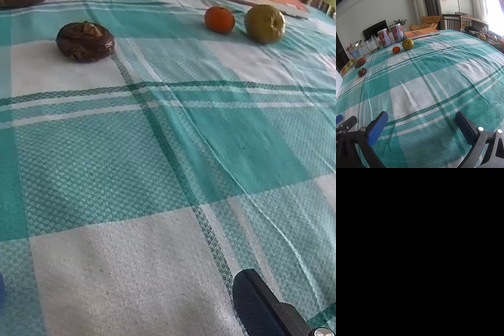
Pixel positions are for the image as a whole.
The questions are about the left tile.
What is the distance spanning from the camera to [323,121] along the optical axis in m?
0.247

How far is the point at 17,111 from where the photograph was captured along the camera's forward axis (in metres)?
0.165

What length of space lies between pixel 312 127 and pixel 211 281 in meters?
0.171

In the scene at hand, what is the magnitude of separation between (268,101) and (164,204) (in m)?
0.147

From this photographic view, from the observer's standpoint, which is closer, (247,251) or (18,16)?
(247,251)

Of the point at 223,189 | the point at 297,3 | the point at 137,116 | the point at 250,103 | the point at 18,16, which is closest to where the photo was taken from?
the point at 223,189

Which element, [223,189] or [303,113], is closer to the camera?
[223,189]

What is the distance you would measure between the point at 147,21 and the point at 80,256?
252 millimetres

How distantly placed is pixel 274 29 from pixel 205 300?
0.991ft

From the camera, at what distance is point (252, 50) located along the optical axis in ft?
0.991

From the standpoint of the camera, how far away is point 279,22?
306mm

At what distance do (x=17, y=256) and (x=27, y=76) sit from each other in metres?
0.132

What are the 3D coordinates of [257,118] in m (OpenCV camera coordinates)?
(0.067, -0.037, 0.218)

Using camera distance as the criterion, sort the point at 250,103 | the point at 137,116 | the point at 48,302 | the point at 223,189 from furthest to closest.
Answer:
1. the point at 250,103
2. the point at 137,116
3. the point at 223,189
4. the point at 48,302

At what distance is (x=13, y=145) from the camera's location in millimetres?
147

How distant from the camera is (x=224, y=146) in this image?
0.614 feet

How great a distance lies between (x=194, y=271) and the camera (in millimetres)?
128

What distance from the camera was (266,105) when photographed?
0.771 ft

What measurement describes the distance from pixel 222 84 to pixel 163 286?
168mm

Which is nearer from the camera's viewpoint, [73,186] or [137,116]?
[73,186]

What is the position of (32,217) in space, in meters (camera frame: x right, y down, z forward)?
(-0.060, 0.022, 0.125)

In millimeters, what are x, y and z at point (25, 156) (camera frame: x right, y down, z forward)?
(-72, -7, 144)

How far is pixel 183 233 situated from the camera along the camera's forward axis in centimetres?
13.9
